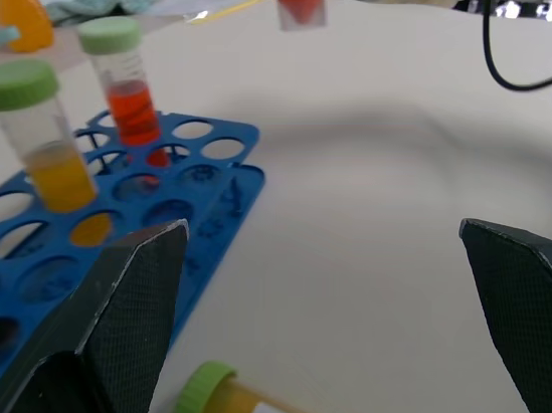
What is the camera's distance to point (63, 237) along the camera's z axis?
21.1 cm

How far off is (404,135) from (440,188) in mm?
75

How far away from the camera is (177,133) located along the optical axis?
0.332 metres

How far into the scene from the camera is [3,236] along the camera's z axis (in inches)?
8.47

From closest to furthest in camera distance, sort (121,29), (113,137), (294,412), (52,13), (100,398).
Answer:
(100,398), (294,412), (121,29), (113,137), (52,13)

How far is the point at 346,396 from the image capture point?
18.1 cm

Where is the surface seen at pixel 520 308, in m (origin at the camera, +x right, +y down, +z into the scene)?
(0.047, 0.020, 0.076)

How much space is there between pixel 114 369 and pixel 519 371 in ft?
0.244

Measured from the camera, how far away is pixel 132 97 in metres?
0.257

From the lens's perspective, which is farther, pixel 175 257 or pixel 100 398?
pixel 175 257

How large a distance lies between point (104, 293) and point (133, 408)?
0.069 feet

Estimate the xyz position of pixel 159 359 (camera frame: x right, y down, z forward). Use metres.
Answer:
(-0.023, 0.031, 0.081)

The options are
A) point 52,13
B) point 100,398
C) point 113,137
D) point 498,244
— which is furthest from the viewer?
point 52,13

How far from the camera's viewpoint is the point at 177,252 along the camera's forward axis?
9.6 centimetres

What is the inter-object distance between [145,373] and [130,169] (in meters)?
0.201

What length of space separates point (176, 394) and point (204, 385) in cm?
3.2

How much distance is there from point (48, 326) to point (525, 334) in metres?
0.083

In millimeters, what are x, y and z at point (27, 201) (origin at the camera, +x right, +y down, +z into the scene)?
(-163, -3, 266)

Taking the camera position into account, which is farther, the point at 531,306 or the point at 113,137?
the point at 113,137

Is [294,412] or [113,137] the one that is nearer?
[294,412]

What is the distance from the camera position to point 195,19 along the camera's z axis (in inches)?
25.37

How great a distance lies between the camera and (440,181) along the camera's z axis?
11.54 inches

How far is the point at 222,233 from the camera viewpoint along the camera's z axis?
0.839 feet
